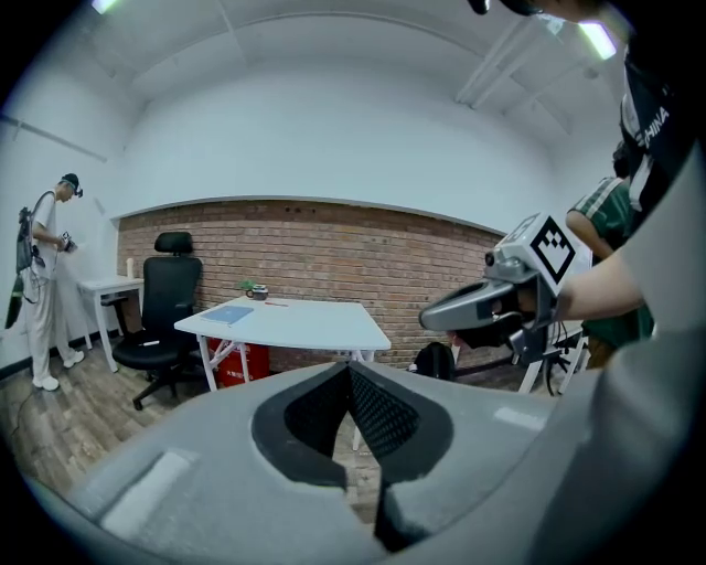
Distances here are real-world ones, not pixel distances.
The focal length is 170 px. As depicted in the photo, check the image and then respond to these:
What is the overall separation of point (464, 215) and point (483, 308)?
1.352 m

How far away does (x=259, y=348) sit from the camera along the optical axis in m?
1.079

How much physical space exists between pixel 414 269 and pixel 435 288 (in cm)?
24.9

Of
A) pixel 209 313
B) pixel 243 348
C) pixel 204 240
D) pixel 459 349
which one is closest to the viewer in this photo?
pixel 209 313

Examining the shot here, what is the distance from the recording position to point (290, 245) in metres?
1.158

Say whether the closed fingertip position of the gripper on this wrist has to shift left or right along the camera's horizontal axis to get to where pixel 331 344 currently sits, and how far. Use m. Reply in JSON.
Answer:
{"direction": "left", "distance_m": 0.063}

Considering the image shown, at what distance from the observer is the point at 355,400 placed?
9.3cm

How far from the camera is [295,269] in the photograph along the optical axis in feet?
3.844

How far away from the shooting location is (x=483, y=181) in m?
1.100

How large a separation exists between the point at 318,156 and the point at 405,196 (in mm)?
670

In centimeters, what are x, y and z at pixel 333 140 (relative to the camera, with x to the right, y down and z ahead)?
(-10.8, -99.0, 98.9)

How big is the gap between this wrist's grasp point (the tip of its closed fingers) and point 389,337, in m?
1.272

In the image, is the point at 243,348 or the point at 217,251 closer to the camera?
the point at 243,348

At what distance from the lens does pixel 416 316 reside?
1.273m

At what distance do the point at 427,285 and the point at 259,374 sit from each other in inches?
57.43

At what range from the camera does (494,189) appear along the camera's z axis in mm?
1114

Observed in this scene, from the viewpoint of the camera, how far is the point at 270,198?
3.354 feet

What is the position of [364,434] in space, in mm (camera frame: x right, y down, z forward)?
(9, 93, 79)

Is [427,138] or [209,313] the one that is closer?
[209,313]

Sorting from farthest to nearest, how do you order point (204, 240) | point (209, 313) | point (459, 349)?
point (459, 349), point (204, 240), point (209, 313)

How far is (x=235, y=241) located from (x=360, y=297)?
104.7 centimetres

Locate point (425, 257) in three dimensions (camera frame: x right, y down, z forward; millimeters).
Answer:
(605, -169, 1246)

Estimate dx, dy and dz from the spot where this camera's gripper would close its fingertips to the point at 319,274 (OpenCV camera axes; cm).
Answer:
(-22.0, -8.8, 107.8)

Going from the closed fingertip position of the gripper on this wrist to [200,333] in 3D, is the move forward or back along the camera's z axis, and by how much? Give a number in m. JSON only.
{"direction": "forward", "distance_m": 0.345}

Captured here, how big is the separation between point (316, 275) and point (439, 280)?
3.232 feet

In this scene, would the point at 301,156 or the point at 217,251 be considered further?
the point at 217,251

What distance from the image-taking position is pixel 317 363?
1245mm
